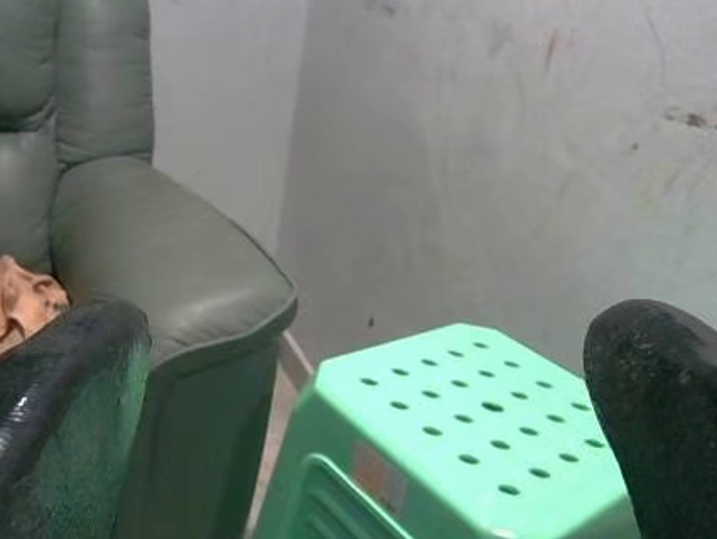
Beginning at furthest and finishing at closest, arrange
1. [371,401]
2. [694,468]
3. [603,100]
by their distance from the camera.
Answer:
[603,100], [371,401], [694,468]

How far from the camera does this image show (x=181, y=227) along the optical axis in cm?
89.1

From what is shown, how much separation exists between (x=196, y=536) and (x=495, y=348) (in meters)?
0.45

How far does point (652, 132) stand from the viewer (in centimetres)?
73.1

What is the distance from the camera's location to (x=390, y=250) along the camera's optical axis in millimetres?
1165

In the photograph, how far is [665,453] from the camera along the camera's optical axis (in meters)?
0.08

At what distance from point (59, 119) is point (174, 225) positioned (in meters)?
0.37

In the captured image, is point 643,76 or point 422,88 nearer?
point 643,76

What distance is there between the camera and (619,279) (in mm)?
760

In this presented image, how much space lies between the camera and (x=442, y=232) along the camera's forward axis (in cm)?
103.1

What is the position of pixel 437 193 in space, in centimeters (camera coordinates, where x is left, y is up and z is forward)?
(-11.7, 11.5, 104.5)

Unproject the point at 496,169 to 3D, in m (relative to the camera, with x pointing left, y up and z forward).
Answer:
(-0.182, 0.133, 0.927)

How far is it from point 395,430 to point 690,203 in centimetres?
38.0

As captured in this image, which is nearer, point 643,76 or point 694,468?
point 694,468

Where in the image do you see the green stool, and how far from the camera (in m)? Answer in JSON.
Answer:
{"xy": [479, 453], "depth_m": 0.549}

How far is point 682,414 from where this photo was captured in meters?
0.08

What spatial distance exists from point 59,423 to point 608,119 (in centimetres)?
79.3

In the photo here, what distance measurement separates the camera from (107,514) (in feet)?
0.27
